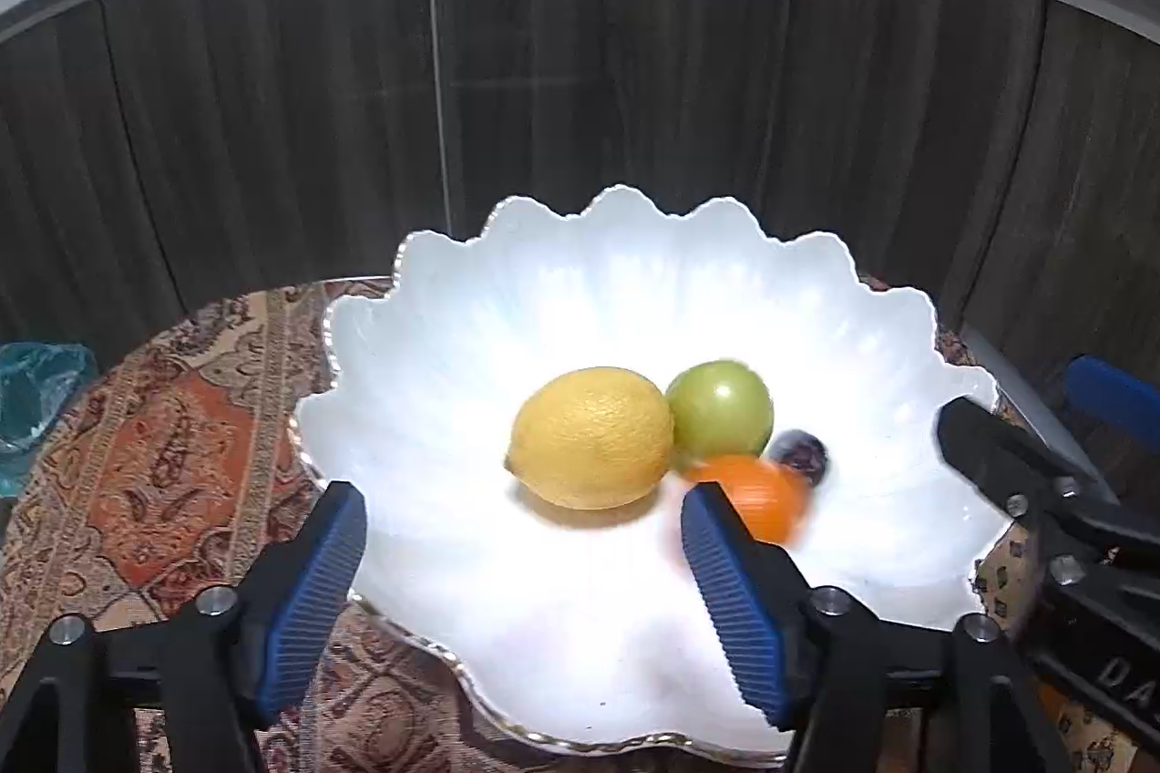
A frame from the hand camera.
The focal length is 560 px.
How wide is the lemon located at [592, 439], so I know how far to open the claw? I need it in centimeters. 5.8
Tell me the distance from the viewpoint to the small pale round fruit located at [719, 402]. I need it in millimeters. 206
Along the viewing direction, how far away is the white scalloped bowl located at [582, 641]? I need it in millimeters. 173
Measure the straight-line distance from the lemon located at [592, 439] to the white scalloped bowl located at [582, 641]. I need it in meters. 0.071
